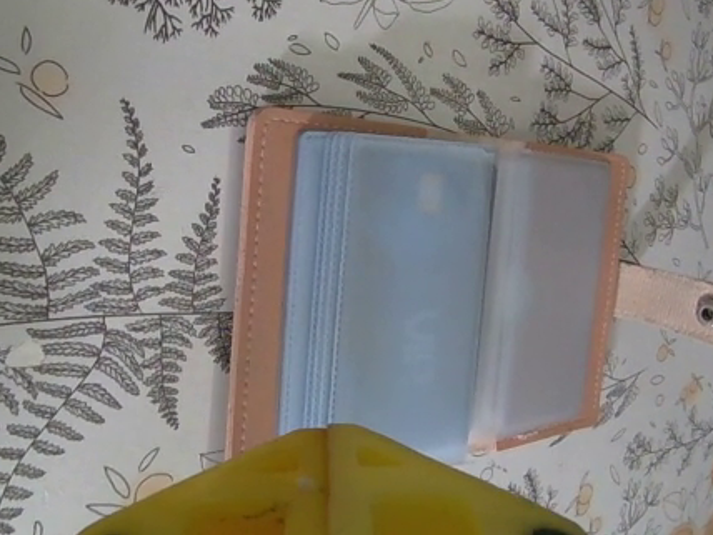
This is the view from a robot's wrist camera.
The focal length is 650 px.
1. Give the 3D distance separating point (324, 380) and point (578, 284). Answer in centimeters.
~11.3cm
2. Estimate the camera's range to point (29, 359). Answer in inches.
Around 5.3in.
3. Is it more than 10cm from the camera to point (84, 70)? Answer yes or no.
Yes.
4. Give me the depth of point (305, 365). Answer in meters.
The camera is 0.167m from point (305, 365).
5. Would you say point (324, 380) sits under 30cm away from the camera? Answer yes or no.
Yes.
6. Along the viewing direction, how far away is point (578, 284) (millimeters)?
Estimated at 237mm.
